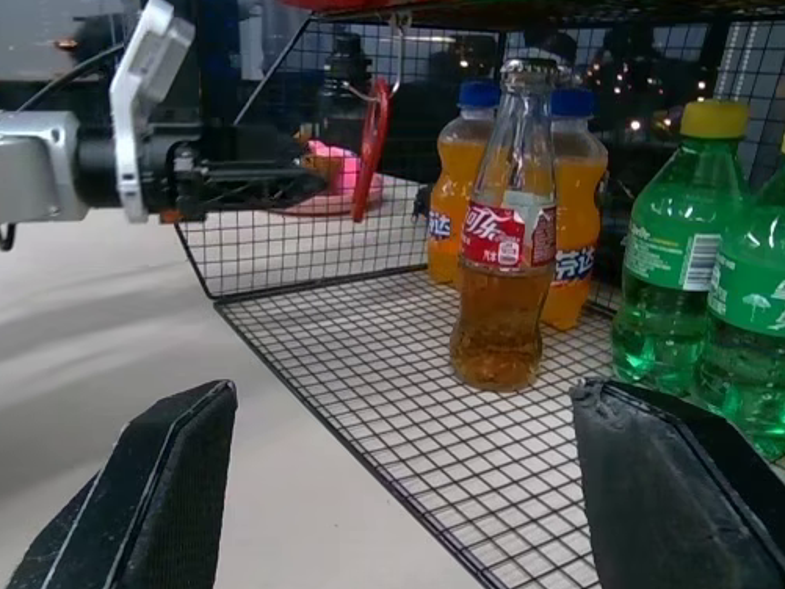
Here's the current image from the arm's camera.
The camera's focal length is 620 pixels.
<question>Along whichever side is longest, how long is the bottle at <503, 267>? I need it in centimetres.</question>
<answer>About 17.4 cm</answer>
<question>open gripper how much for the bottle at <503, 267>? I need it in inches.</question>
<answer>About 2.0 in</answer>
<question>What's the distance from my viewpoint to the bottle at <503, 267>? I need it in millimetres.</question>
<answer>About 341 mm</answer>
